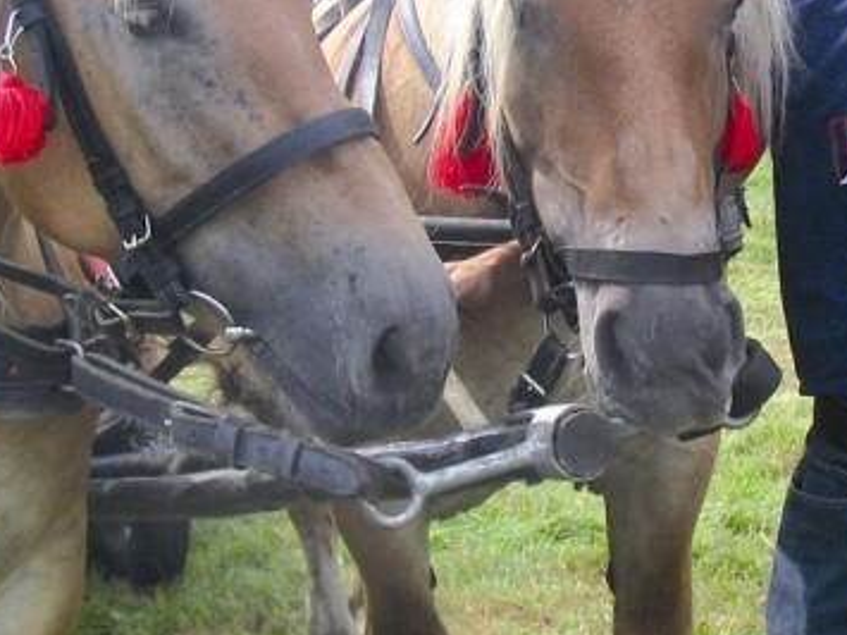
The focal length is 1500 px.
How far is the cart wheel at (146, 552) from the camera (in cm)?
445.7
